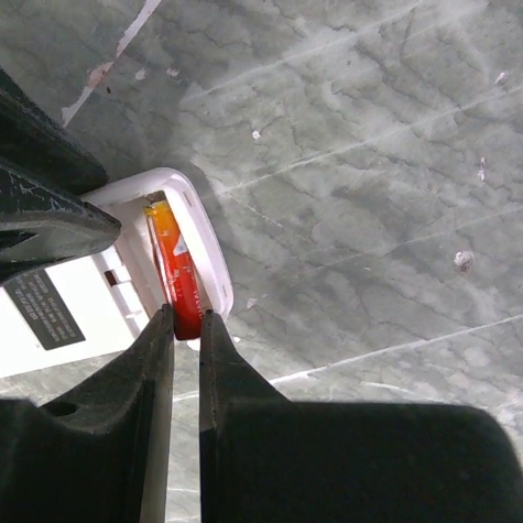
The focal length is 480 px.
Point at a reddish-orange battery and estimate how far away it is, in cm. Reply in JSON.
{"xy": [171, 253], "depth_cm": 14.4}
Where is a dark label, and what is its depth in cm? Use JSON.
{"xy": [32, 292], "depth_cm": 15.7}
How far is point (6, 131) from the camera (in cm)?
10.3
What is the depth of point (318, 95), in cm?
12.9
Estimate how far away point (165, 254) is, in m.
0.144
